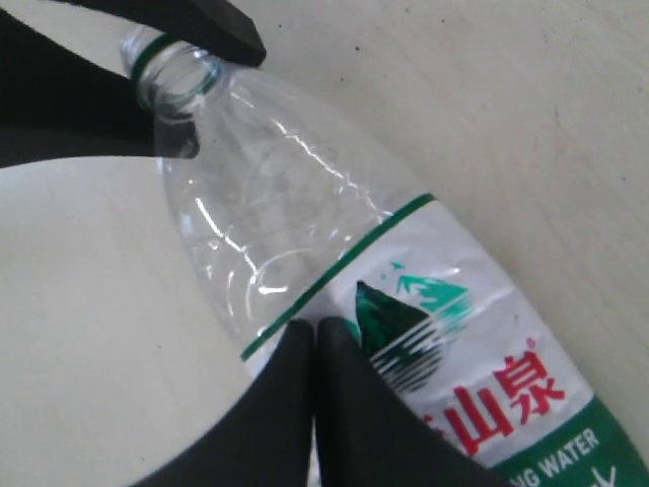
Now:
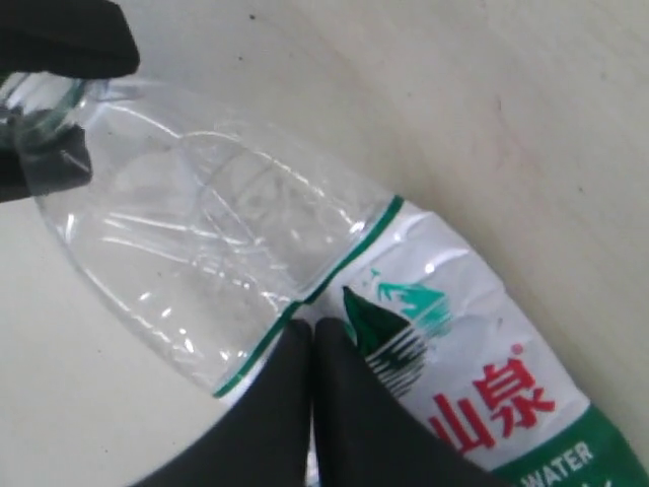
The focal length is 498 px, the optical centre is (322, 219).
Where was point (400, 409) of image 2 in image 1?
on the gripper
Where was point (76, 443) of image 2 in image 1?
[128, 437]
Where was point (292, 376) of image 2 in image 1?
on the gripper
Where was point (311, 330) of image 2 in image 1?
on the gripper
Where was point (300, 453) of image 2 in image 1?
on the gripper
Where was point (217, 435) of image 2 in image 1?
on the gripper
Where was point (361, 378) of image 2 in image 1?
on the gripper
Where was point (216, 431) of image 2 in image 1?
on the gripper
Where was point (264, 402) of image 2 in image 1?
on the gripper
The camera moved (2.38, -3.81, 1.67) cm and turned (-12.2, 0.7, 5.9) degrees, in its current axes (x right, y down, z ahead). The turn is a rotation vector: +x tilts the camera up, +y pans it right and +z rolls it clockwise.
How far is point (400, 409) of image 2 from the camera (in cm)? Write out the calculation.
Match in image 1: it moves with the camera, so can't triangulate
Estimated depth ≈ 7.9 cm
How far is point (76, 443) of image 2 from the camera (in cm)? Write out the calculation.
Match in image 1: (128, 437)
Lens distortion: small
With the camera's turn undone = (128, 437) rotated by (12.2, -0.7, -5.9) degrees = (151, 338)
Parallax in y = 338 − 443 = -105 px
Pixels from centre = 338 − 219 = 119 px
Depth = (focal length × move down − pixels from centre × move ahead) / parallax = (498 × (-3.81) − 119 × 1.67) / (-105) = (-1897.38 − 198.73) / (-105) = -2096.11 / (-105) = 20.0 cm
